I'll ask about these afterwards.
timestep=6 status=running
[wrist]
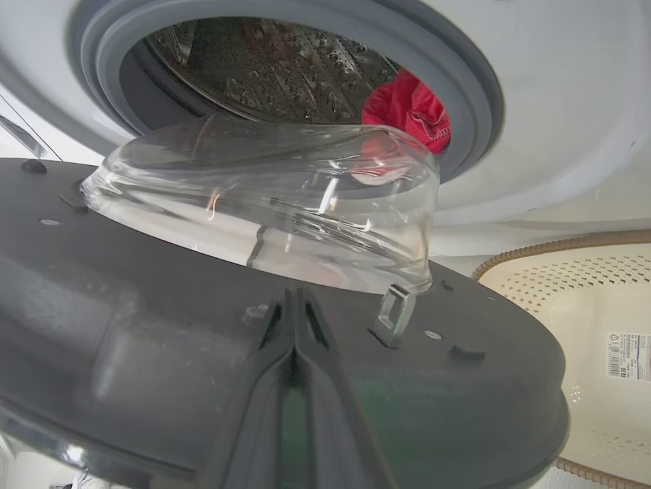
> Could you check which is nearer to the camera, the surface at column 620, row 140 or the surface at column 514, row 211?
I'd say the surface at column 620, row 140.
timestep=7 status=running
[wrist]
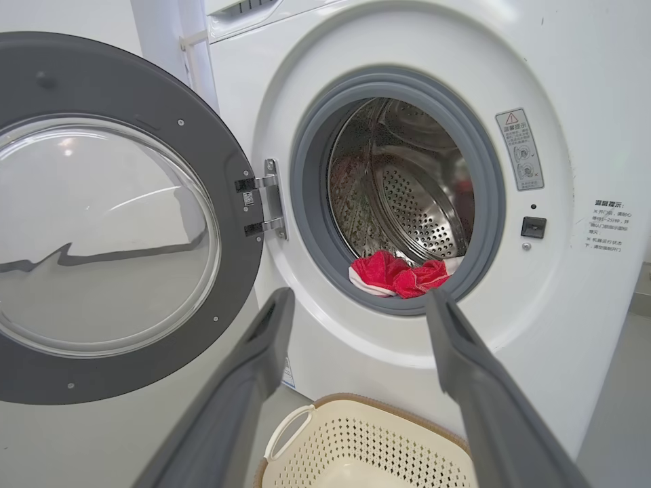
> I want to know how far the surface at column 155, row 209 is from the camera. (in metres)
Somewhere near 0.444 metres.
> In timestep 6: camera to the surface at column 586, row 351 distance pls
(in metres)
Roughly 0.461 metres.
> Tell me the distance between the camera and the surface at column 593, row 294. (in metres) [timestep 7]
The depth is 0.296 metres.
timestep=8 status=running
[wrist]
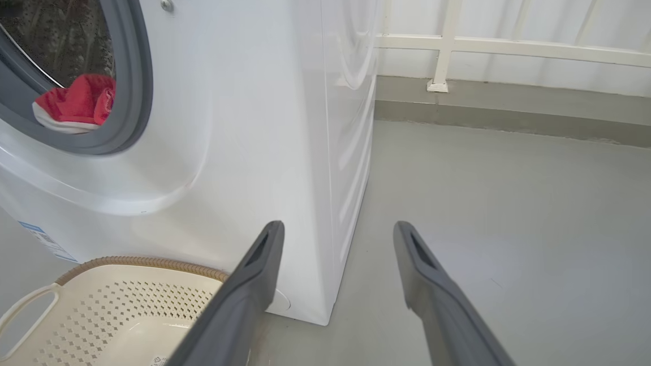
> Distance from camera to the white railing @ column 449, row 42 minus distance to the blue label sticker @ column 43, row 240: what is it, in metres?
My estimate is 0.309 metres.
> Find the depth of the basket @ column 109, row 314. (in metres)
I'd estimate 0.416 metres.
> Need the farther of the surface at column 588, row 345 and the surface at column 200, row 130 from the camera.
The surface at column 588, row 345, I'd say.
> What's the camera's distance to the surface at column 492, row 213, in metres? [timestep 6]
0.414 metres, roughly.
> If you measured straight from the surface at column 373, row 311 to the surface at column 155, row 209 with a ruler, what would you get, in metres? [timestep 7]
About 0.338 metres apart.
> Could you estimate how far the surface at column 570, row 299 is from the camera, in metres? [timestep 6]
About 0.451 metres from the camera.
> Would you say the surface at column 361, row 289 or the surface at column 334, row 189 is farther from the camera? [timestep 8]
That would be the surface at column 361, row 289.
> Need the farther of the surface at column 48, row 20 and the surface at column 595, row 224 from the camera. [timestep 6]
The surface at column 595, row 224 is farther.
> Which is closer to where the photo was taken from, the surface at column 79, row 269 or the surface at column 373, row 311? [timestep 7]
The surface at column 79, row 269 is the nearer one.
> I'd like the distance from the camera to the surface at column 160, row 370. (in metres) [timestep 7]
I'd estimate 0.493 metres.
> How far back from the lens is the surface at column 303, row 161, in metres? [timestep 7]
About 0.501 metres from the camera.
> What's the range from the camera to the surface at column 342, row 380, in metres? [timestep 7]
0.598 metres, roughly.
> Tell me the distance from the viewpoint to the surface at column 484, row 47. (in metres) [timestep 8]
0.784 metres from the camera.
